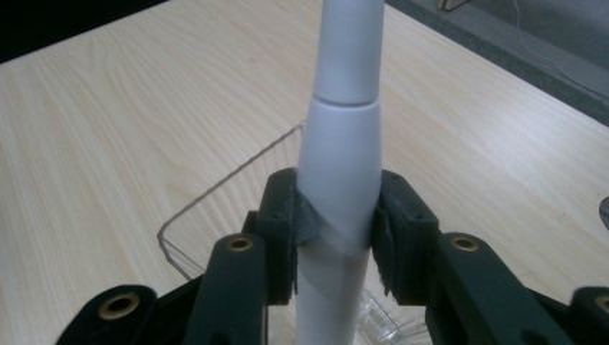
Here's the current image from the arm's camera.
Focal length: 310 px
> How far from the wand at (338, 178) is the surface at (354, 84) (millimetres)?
24
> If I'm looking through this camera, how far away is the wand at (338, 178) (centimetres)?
8.3
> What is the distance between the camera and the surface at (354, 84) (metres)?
0.075
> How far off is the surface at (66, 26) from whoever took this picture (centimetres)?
46.1
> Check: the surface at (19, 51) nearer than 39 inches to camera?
yes
